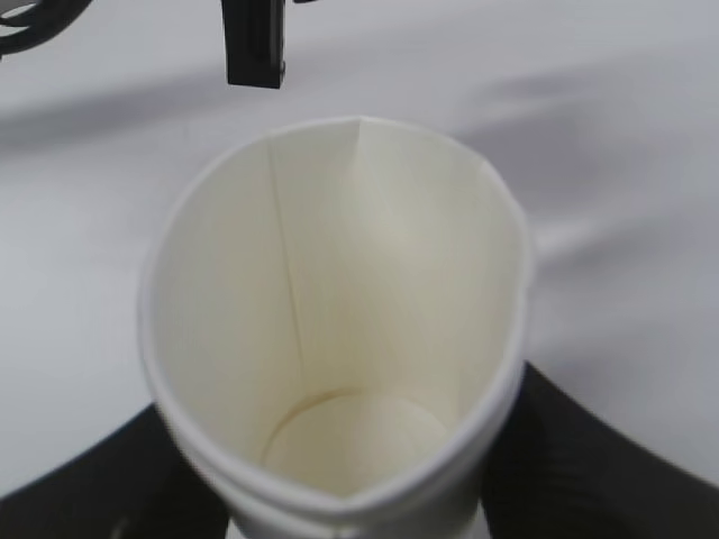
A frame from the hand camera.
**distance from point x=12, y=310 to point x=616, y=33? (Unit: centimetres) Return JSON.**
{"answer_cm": 43.8}

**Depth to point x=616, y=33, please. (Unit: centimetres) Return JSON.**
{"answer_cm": 41.9}

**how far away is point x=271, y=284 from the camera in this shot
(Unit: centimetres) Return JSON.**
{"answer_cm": 12.6}

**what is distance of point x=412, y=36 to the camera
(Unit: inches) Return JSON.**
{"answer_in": 18.0}

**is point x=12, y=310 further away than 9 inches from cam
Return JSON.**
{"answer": true}

